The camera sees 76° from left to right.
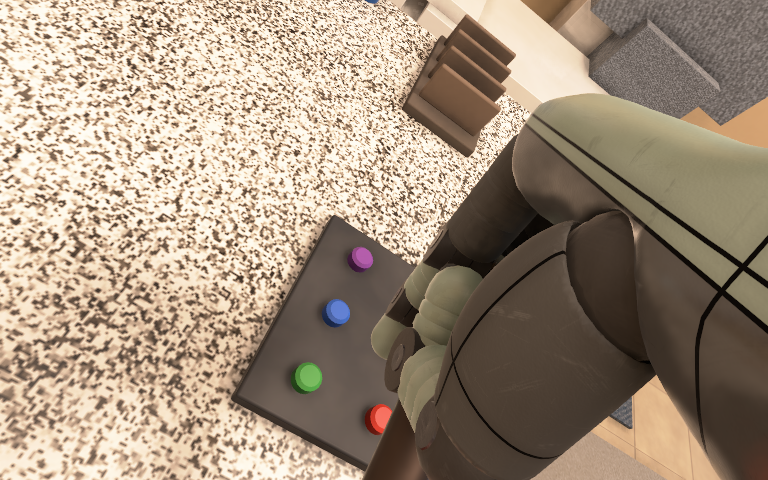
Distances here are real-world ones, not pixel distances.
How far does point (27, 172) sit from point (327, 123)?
0.207m

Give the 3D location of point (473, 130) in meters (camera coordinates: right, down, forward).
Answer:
(0.086, -0.105, 0.468)

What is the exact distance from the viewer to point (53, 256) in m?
0.252

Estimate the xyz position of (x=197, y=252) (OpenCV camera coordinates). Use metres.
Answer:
(-0.111, 0.007, 0.292)

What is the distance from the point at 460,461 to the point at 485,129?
447 mm

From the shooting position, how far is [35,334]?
0.233 m

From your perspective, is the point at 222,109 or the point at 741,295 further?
the point at 222,109

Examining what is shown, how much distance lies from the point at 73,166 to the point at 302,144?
0.152 metres

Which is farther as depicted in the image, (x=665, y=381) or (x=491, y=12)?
(x=491, y=12)

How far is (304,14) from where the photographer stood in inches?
17.70

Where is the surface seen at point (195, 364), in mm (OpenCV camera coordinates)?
(-101, 67, 263)

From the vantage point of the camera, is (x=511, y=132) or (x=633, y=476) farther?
(x=633, y=476)

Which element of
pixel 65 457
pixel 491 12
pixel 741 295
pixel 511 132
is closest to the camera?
pixel 741 295

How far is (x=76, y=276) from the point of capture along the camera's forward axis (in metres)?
0.253

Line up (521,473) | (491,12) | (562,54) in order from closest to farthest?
1. (521,473)
2. (491,12)
3. (562,54)

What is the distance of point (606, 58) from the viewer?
144.3 centimetres

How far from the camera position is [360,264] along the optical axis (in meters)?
0.323

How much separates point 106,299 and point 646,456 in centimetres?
192.8

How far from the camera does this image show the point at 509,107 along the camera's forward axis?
562 mm

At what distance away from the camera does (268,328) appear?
0.293m

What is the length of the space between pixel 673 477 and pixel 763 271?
209.1cm

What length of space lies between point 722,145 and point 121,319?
26.5 centimetres

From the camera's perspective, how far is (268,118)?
37.0 centimetres
